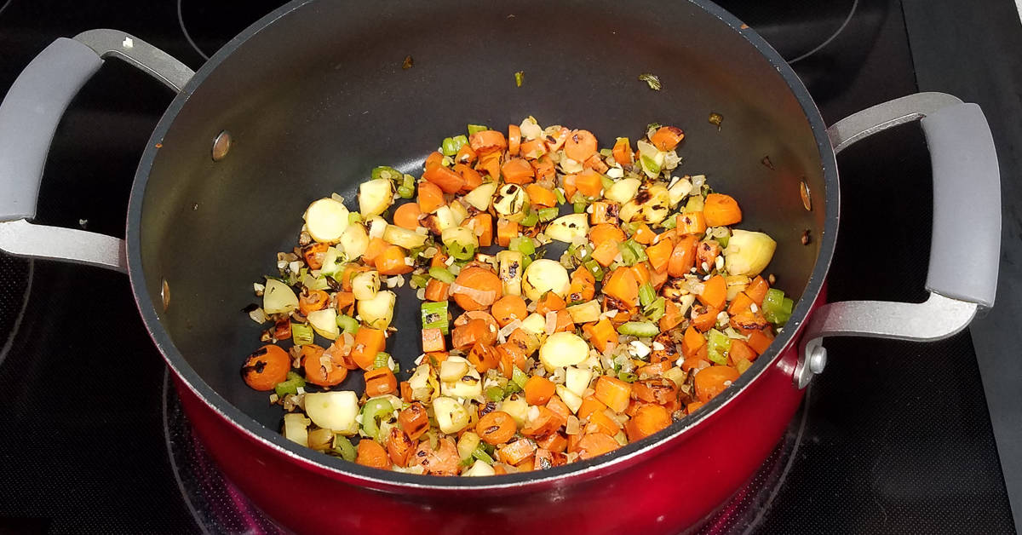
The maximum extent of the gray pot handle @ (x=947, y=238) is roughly 10.5 cm.
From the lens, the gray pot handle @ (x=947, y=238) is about 43.6 cm away.
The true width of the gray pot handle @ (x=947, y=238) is 6.2 cm.
